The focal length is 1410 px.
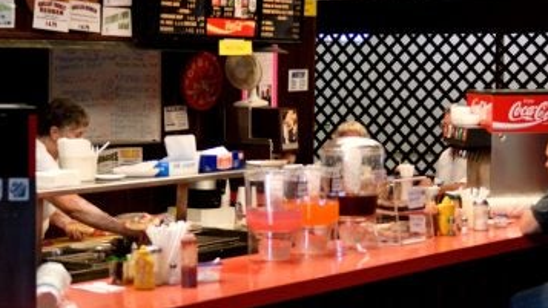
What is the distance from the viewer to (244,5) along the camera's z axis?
343 inches

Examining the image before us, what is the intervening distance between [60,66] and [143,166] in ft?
4.04

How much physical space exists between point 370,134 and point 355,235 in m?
6.06

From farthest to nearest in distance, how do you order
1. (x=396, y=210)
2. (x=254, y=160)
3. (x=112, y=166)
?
1. (x=254, y=160)
2. (x=112, y=166)
3. (x=396, y=210)

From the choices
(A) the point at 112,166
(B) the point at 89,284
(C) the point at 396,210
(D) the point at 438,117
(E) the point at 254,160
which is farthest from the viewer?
(D) the point at 438,117

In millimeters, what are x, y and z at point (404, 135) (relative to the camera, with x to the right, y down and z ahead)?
(1101, -155, 11890)

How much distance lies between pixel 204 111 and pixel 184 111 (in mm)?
190

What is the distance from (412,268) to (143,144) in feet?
9.86

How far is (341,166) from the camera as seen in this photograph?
20.1 ft

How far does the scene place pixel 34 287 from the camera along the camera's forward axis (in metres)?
4.38

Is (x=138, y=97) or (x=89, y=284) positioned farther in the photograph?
(x=138, y=97)

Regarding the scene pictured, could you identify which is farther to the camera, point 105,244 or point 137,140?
point 137,140

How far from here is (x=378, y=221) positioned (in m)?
6.33

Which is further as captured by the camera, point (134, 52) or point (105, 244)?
point (134, 52)

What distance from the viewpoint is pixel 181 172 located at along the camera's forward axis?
715 centimetres

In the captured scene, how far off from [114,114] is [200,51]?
737mm

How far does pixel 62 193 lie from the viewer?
6157 millimetres

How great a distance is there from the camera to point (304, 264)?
562 cm

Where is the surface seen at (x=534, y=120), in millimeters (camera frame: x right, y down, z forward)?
(1347, -174, 7244)

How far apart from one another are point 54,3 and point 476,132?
2.32m

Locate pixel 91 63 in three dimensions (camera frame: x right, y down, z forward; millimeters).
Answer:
(-1042, -518, 8131)

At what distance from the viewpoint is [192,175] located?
7.16 m

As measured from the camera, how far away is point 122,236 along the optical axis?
6878mm
